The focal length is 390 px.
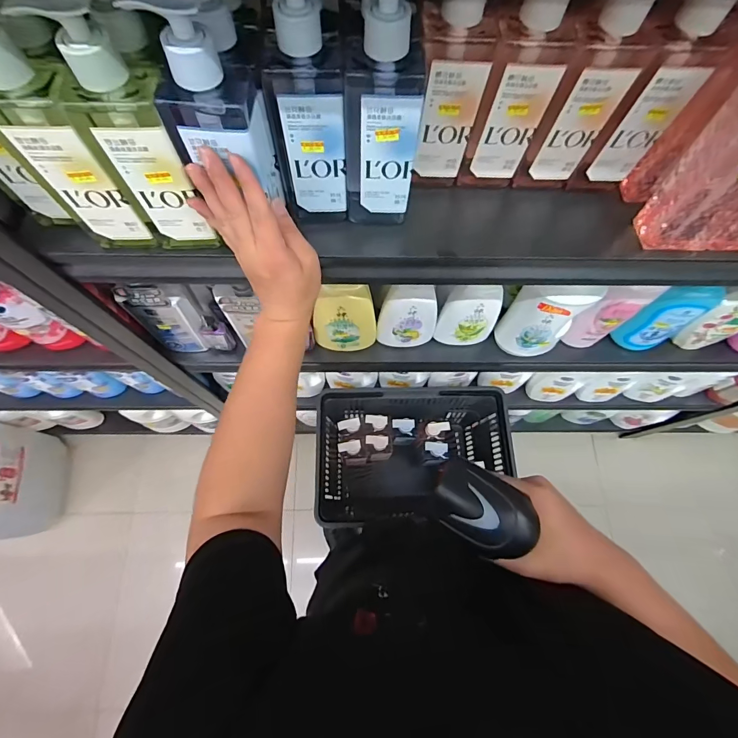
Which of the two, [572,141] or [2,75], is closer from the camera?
[2,75]

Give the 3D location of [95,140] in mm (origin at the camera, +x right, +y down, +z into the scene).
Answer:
(-219, -183, 311)

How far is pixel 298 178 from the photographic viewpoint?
41.0cm

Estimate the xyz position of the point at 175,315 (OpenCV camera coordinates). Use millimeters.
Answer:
(-317, -88, 638)

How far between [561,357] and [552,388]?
0.222 metres

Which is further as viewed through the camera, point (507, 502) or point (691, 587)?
point (691, 587)

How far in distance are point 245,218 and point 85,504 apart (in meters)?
1.627

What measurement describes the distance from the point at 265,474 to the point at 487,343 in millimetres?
547

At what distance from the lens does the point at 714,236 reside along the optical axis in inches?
17.48

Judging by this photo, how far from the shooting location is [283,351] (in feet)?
1.391

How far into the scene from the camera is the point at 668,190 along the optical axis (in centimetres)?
42.1

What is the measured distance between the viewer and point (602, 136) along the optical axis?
42.4 centimetres

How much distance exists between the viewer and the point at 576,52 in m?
0.351

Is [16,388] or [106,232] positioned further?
[16,388]

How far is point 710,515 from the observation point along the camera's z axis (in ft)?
6.032

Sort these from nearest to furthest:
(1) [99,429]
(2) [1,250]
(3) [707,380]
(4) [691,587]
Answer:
(2) [1,250] < (3) [707,380] < (1) [99,429] < (4) [691,587]

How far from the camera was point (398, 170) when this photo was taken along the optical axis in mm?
395

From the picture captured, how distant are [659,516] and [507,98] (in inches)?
91.41

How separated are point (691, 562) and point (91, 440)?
2749 mm

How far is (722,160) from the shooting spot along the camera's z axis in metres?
0.361

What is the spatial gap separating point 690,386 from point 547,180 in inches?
35.40

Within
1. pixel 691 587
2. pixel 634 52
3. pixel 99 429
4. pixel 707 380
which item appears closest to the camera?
pixel 634 52

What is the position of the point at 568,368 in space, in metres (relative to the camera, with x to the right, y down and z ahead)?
(0.445, -0.002, 0.868)
